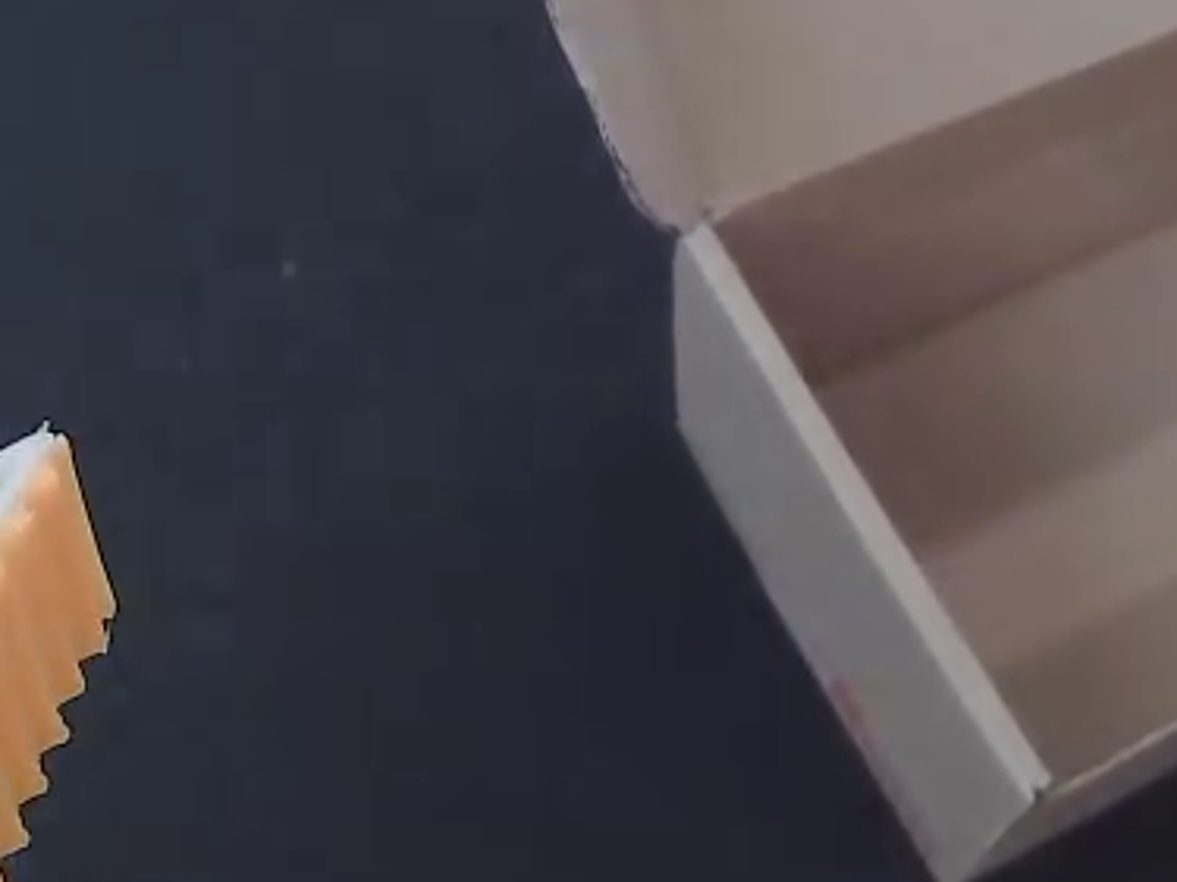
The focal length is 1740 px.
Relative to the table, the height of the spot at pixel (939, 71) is 9.5 cm.
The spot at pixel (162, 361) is 0.0 cm above the table.
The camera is 36.1 cm above the table.
